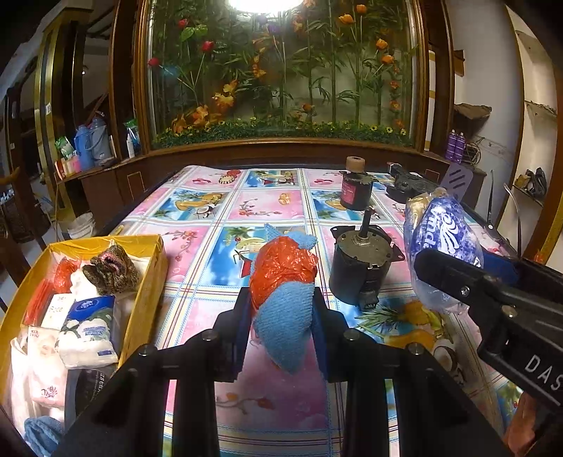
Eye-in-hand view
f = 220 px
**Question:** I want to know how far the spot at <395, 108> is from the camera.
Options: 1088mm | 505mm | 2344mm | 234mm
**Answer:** 1088mm

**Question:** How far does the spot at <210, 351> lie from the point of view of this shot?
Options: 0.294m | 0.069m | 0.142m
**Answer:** 0.069m

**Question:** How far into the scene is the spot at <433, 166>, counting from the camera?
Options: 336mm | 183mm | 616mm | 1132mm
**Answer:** 1132mm

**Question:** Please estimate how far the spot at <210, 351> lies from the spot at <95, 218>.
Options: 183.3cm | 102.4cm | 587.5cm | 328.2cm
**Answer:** 183.3cm

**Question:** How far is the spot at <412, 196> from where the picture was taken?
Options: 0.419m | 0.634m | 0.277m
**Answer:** 0.419m

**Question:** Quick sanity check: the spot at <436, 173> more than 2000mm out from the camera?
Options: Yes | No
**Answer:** No

